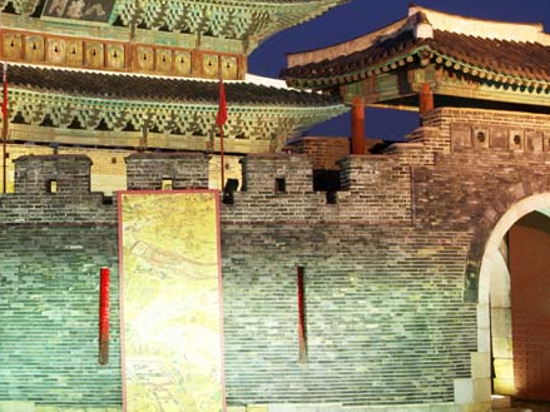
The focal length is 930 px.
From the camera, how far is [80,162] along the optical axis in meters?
14.2

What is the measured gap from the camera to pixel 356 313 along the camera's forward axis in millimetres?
14754

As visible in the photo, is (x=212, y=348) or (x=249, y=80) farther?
(x=249, y=80)

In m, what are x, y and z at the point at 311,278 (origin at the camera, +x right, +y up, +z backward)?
(0.54, -1.11, -14.62)

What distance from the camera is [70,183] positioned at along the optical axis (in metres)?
14.2

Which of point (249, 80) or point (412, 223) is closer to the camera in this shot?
point (412, 223)

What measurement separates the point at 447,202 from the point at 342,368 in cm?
325

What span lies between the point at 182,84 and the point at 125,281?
36.4 feet

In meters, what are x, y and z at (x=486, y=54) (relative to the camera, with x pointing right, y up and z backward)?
(3.78, 2.75, -17.40)

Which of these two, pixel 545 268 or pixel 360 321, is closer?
pixel 360 321

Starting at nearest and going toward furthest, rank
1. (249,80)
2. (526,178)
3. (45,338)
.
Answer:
(45,338), (526,178), (249,80)

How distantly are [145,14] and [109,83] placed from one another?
257cm

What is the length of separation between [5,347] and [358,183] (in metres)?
6.04

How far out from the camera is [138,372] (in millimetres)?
13906

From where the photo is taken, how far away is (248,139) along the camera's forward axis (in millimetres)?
25524

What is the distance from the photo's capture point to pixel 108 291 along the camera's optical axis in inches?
554

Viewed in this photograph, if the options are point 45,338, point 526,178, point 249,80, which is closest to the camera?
point 45,338

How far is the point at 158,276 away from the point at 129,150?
989 centimetres

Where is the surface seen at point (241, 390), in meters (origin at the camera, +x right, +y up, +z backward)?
(-0.52, -2.75, -14.19)

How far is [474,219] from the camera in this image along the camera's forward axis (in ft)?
52.0

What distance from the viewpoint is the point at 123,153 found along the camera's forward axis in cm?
2328

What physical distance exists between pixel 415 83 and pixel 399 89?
50cm

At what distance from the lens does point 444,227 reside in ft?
50.8
